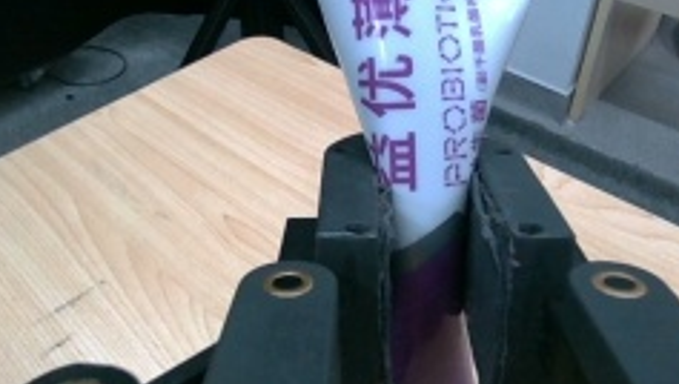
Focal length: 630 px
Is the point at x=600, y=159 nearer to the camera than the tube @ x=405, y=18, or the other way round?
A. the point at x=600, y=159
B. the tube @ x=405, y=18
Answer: B. the tube @ x=405, y=18
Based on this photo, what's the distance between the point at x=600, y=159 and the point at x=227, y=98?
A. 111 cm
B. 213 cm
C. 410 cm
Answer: A. 111 cm
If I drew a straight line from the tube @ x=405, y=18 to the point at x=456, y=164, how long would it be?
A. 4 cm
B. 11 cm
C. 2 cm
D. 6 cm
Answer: C. 2 cm
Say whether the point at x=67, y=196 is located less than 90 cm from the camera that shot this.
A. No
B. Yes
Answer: B. Yes
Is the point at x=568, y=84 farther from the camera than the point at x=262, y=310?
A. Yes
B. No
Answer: A. Yes
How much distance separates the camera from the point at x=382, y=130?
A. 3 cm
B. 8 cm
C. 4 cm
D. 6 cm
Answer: B. 8 cm
